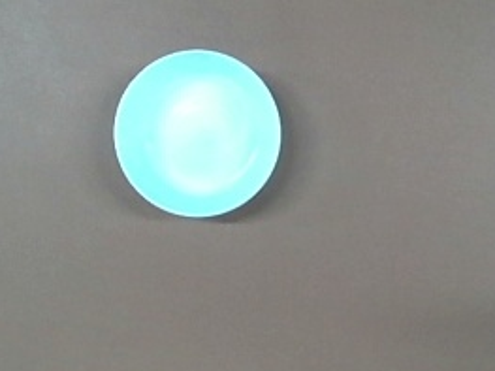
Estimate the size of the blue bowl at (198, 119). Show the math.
Real span ≈ 12.2 cm
Edge pixels: (138, 73), (257, 192)
Span in the image = √((257 - 138)² + (192 - 73)²) = 168 px
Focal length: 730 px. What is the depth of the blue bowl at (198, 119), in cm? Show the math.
Distance from the camera = focal length × real span / span in the image = 730 × 12.2 / 168 = 53.0 cm
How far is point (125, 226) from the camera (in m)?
0.565
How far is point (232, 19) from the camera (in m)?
0.558
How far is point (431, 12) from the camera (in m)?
0.556
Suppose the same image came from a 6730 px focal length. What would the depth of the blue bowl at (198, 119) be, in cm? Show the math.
Distance from the camera = focal length × real span / span in the image = 6730 × 12.2 / 168 = 488.7 cm
